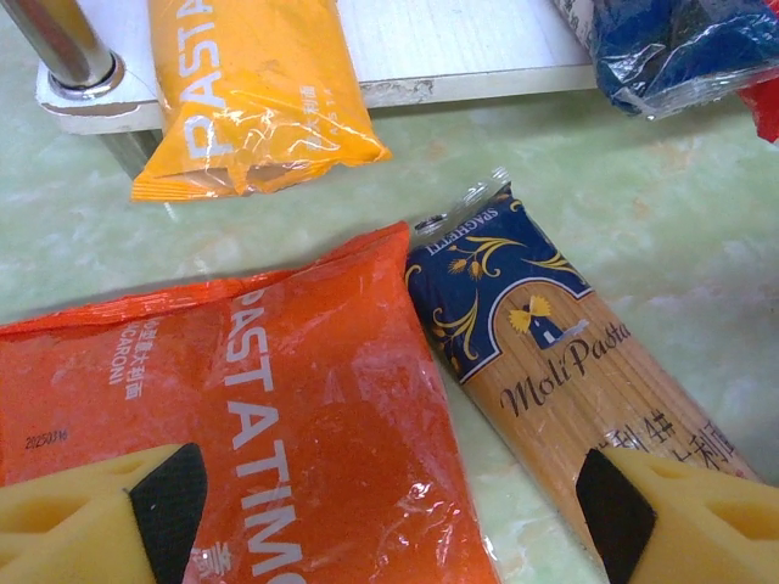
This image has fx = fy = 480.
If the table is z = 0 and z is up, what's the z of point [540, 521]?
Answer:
0.000 meters
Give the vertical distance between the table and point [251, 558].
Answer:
0.054 meters
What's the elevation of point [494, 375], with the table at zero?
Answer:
0.034 meters
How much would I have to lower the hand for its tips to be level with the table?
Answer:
0.121 meters
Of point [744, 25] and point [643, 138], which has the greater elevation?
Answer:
Point [744, 25]
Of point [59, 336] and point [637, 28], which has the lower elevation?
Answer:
Point [59, 336]
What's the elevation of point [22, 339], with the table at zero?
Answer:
0.031 meters
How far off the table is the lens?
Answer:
0.220 meters
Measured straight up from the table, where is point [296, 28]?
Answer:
0.093 meters
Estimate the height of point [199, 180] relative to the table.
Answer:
0.083 meters
